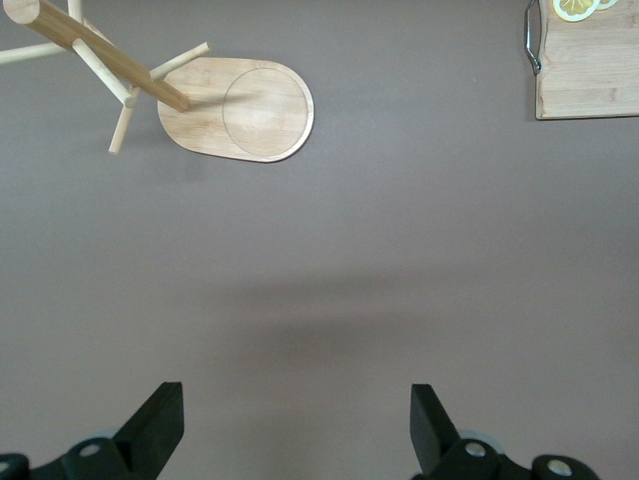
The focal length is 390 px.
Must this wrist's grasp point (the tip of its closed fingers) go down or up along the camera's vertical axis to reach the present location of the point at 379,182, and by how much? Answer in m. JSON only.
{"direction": "up", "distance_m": 0.151}

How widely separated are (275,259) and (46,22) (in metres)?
0.374

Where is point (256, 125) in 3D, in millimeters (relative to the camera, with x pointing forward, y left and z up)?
(542, 93, 166)

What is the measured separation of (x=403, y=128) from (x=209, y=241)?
12.84 inches

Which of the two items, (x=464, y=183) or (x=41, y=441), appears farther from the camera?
(x=41, y=441)

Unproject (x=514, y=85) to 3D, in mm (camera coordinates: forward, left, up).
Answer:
(538, -269, 222)

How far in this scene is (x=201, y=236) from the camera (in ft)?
1.876

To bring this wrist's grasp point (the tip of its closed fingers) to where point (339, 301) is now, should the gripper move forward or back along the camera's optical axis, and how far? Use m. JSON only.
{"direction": "forward", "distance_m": 0.418}

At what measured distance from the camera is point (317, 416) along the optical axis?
1.990 ft

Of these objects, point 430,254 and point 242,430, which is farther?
point 242,430

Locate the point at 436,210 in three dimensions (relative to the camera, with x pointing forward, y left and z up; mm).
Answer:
(563, -166, 49)

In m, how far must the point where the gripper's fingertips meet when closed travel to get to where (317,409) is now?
0.482

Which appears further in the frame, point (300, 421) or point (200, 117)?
point (300, 421)

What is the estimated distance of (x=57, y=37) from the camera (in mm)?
287

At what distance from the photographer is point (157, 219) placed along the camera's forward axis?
0.569m

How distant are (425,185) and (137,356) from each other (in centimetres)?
50.9

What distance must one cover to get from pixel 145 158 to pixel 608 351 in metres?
0.753

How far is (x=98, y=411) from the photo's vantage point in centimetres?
61.0

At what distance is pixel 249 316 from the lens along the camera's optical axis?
587 mm

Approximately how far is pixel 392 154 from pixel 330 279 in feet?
0.664

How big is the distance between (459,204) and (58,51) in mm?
493

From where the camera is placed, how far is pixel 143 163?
0.559 meters

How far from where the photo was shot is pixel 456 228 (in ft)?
1.856

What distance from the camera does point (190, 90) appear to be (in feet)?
1.766

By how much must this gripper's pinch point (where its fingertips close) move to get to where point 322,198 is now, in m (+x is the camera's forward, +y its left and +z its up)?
(0.398, -0.011, 0.128)
